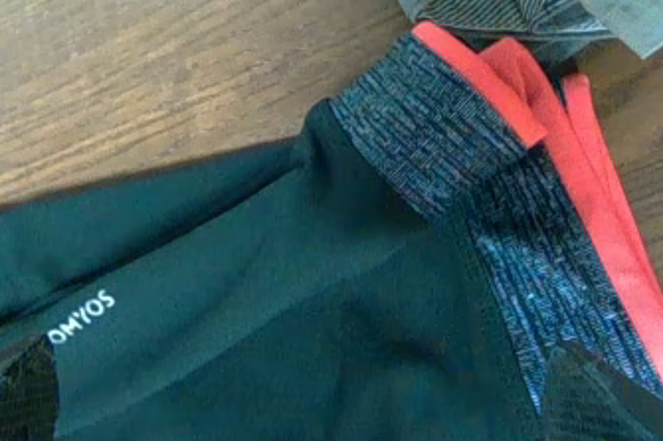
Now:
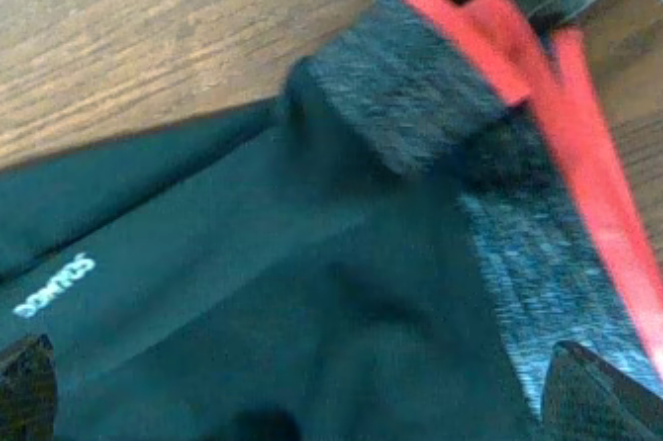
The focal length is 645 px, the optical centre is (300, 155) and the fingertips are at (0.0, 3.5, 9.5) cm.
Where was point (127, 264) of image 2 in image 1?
[148, 301]
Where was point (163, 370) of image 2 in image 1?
[179, 408]
